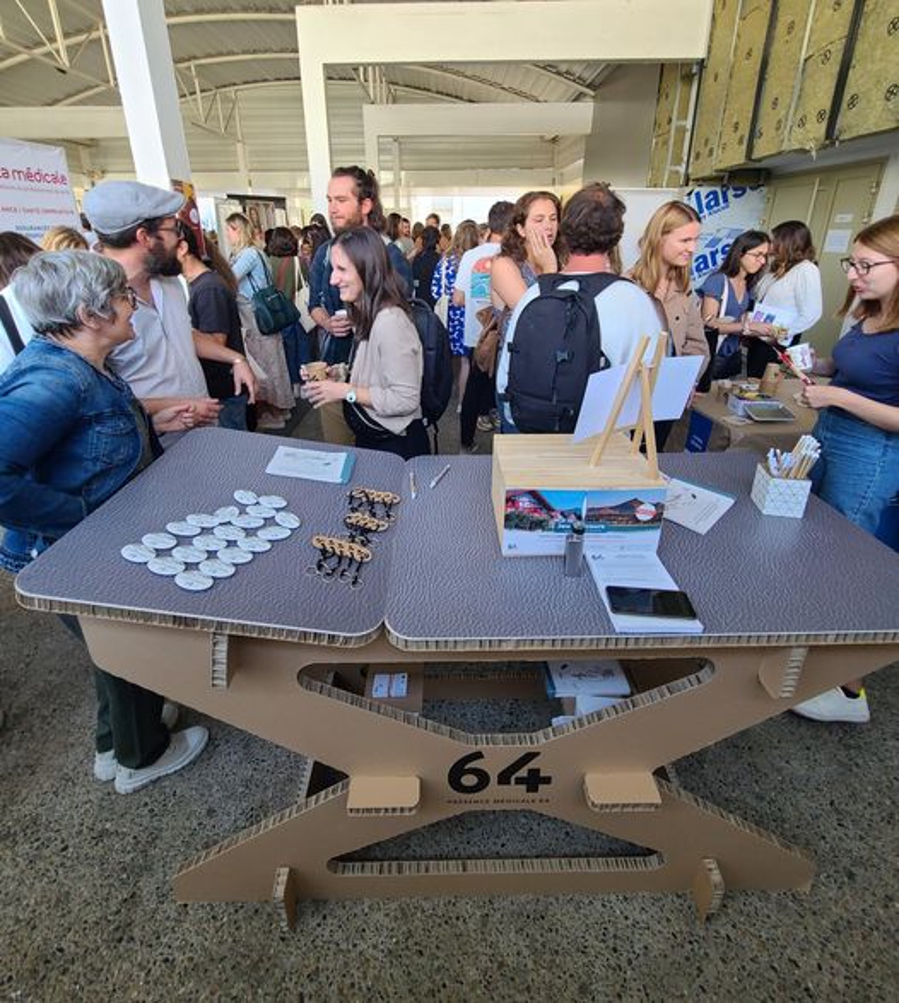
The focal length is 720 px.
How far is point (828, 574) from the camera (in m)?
1.34
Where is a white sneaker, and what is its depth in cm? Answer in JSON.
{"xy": [166, 761], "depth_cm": 183.4}
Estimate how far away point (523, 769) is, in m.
1.39
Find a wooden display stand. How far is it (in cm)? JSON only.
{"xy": [587, 453], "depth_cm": 145.6}
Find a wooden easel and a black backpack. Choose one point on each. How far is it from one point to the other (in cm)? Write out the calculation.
Wooden easel: pixel (645, 402), depth ≈ 136.7 cm
Black backpack: pixel (556, 352), depth ≈ 184.4 cm
Difference in the image plane ≈ 21.7 cm
Depth difference = 184.4 - 136.7 = 47.7 cm
Total distance = √(difference in the image plane² + depth difference²) = √(21.7² + 47.7²) = 52.4 cm
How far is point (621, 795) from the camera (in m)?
1.35
